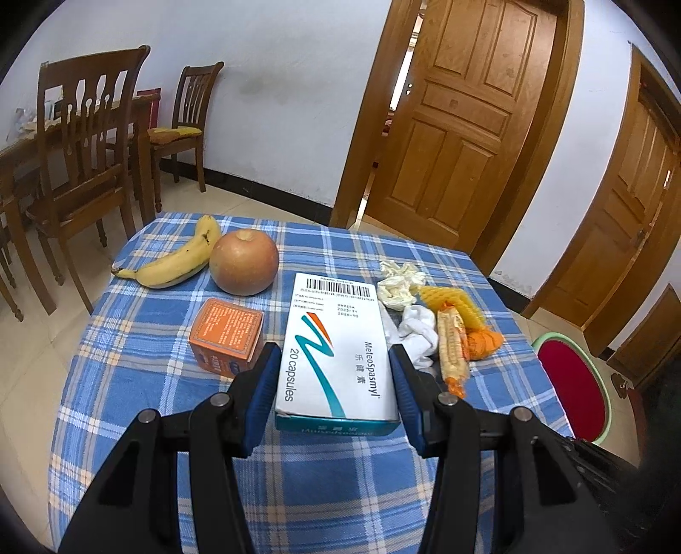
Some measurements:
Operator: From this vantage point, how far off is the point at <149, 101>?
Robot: Maybe 69.1 centimetres.
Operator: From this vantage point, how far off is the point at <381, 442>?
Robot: Maybe 17.9 centimetres.
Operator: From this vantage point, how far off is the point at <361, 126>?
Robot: Maybe 115.3 centimetres.
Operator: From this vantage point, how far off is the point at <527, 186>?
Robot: Maybe 98.7 centimetres.
